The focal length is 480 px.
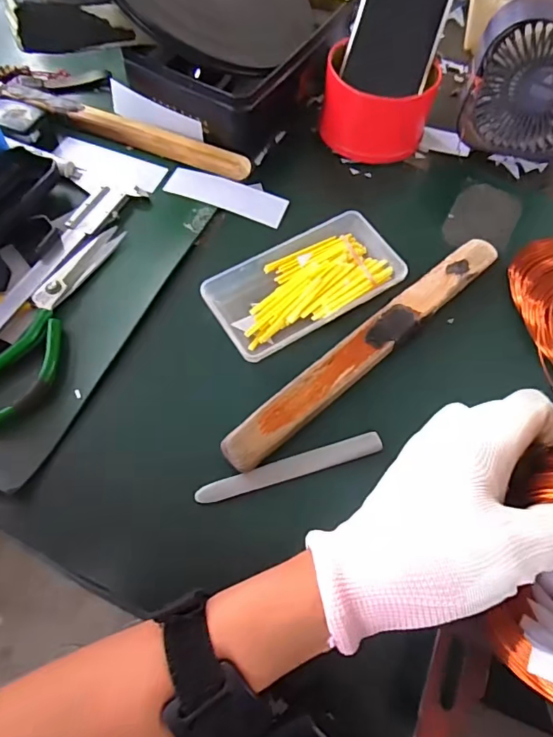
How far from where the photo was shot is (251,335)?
377 mm

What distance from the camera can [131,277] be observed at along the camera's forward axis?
1.306ft

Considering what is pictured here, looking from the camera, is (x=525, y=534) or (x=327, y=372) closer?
(x=525, y=534)

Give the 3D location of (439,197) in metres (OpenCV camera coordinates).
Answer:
(0.155, -0.163, 0.460)

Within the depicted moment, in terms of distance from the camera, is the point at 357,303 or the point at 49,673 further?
the point at 357,303

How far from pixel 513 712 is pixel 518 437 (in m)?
0.14

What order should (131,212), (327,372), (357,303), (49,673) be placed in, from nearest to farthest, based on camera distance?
(49,673) → (327,372) → (357,303) → (131,212)

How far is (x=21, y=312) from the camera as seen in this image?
0.37 meters

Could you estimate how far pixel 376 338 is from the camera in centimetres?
35.7

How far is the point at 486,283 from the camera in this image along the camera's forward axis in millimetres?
408

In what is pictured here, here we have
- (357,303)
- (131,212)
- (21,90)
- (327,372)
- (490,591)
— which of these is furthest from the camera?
(21,90)

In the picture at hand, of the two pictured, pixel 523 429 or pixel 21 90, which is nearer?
pixel 523 429

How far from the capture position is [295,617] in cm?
21.2

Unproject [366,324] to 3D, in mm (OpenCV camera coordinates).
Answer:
(68, -33, 364)

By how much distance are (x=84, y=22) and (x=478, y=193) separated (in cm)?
36.4

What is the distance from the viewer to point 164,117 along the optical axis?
452mm

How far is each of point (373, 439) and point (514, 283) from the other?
189 millimetres

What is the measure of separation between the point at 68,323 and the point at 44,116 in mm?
232

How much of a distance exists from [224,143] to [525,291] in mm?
294

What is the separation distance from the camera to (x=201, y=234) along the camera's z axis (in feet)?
1.39

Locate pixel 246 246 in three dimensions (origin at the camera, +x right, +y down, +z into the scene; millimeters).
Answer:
(-26, -107, 423)

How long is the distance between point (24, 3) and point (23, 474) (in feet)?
1.11

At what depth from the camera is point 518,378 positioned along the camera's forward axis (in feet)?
1.12
